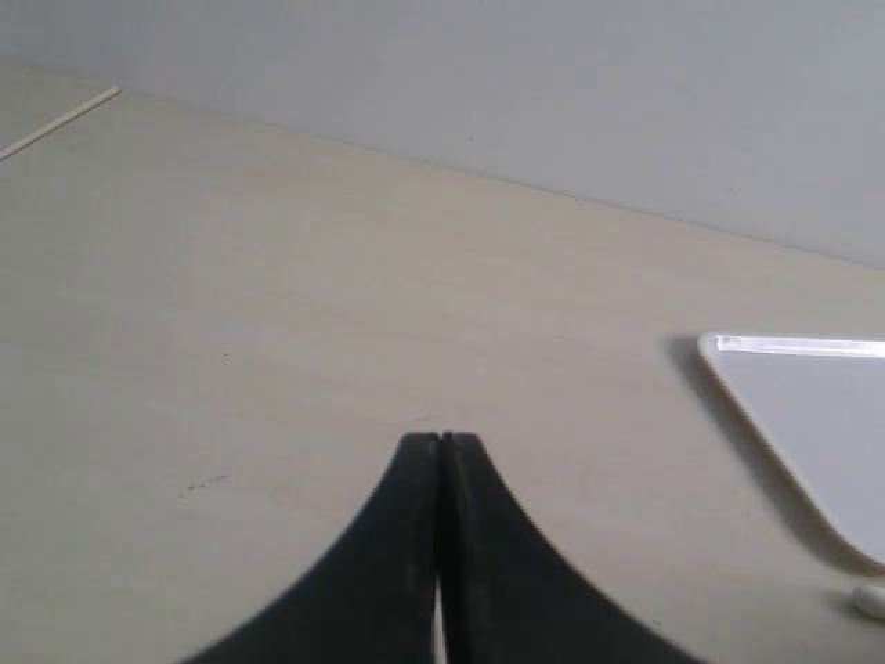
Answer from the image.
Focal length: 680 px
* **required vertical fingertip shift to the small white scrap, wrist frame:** down 18.4 cm
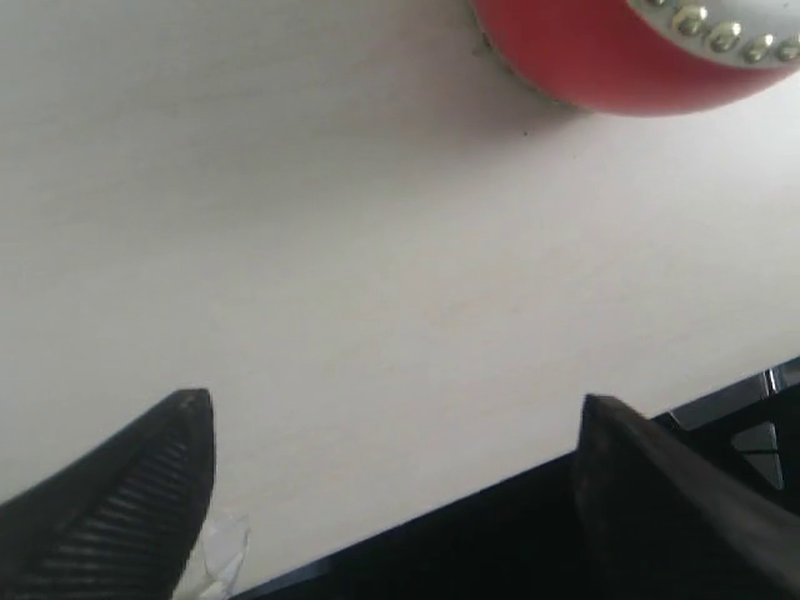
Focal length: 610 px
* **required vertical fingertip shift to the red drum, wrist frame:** up 6.7 cm
